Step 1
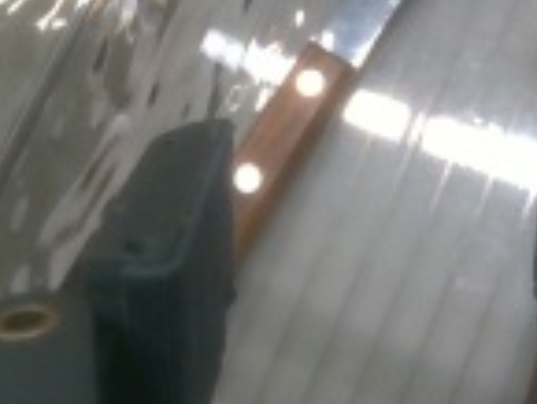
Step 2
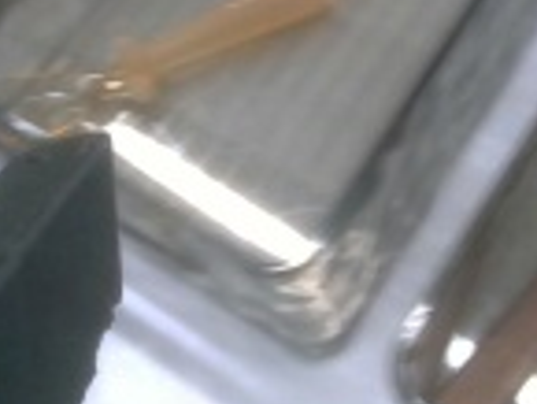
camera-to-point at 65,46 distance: 30 cm
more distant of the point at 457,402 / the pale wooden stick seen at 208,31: the pale wooden stick seen at 208,31
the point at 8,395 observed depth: 7 cm
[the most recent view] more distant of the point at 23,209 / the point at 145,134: the point at 145,134
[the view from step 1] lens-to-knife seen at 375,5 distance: 20 cm
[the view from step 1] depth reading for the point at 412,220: 19 cm
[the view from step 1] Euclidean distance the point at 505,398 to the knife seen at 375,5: 10 cm
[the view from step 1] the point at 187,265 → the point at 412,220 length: 13 cm
